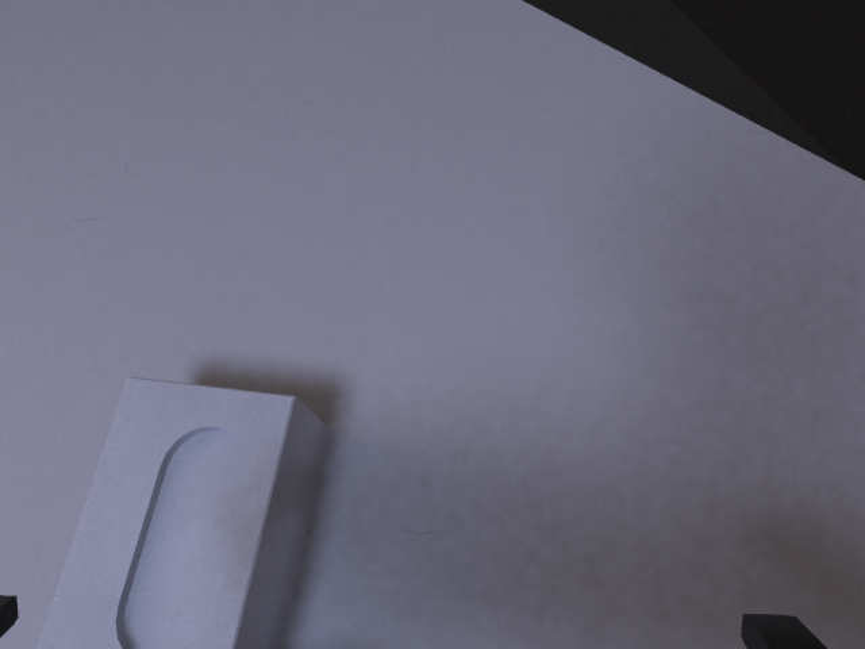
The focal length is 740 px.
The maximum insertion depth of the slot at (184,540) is 0.3 cm.
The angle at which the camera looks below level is 65 degrees.
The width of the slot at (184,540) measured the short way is 2.3 cm.
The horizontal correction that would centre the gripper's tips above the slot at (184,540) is 6.2 cm.
